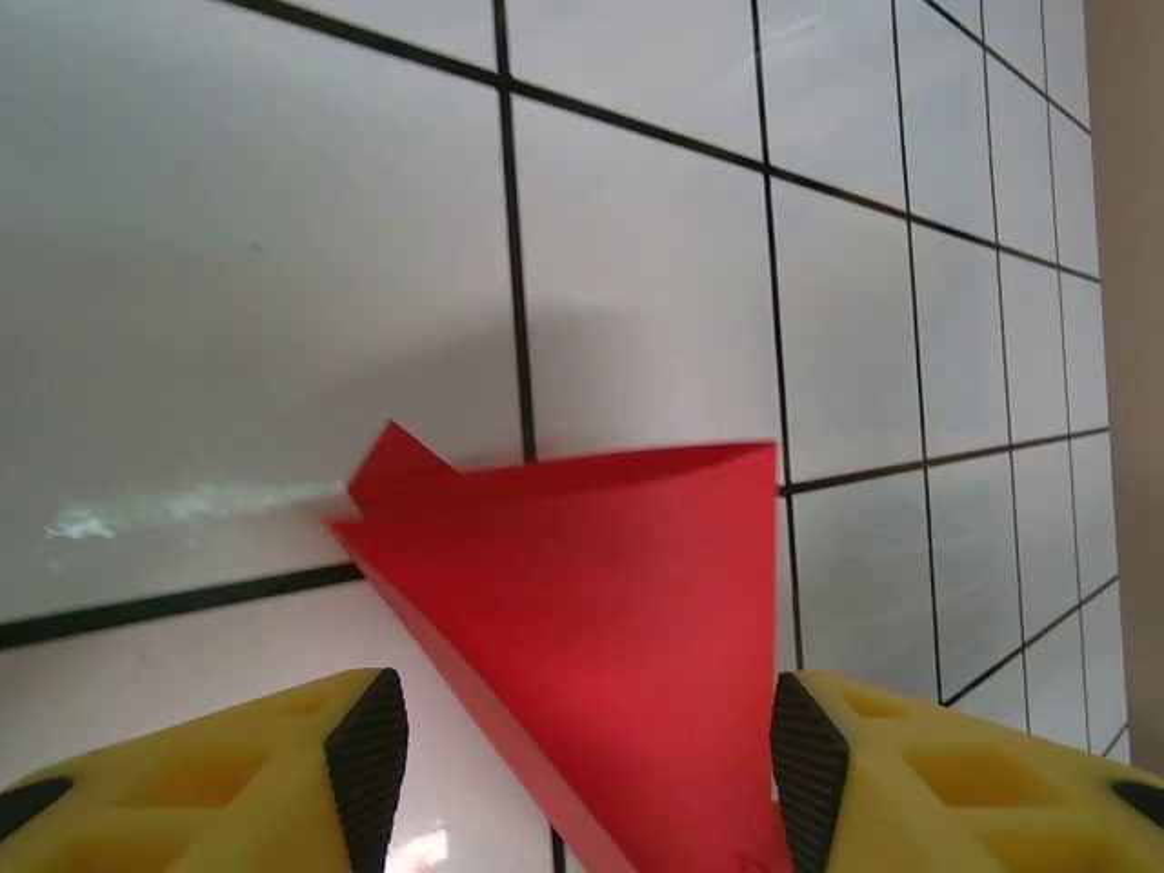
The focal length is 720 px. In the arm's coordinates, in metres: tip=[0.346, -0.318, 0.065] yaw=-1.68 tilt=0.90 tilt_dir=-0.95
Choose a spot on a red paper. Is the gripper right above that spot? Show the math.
Red paper: pixel (588, 599)
Where the gripper would land: (396, 646)
Error right in the picture ≈ 0.030 m
Error up in the picture ≈ 0.008 m
Picture right, in the arm's axes = (cos(yaw), sin(yaw)) = (cos(-1.68), sin(-1.68)) = (-0.109, -0.994)
Picture up, in the arm's axes = (-sin(yaw), cos(yaw)) = (0.994, -0.109)
Move = error right × picture right + error up × picture up = 0.030 × (-0.109, -0.994) + 0.008 × (0.994, -0.109) = (0.005, -0.031) m
Goal = tip + move = (0.346, -0.318) + (0.005, -0.031) = (0.351, -0.349) m
Length of the move = √(0.005² + (-0.031)²) = 0.031 m
Lined up (within 0.02 m)? 0.031 ≥ 0.02, so no
